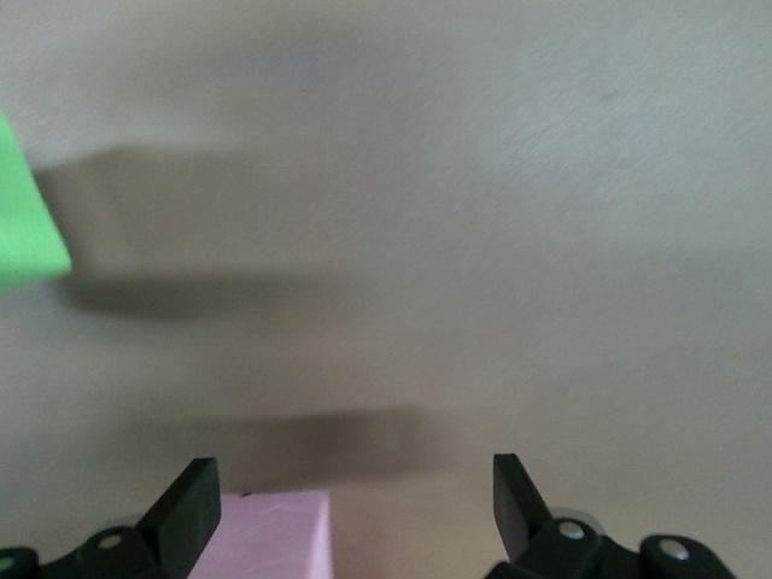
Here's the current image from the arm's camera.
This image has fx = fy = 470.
nearest fingertip candidate the green block at [33, 250] vs the pale pink block at [269, 536] ... the pale pink block
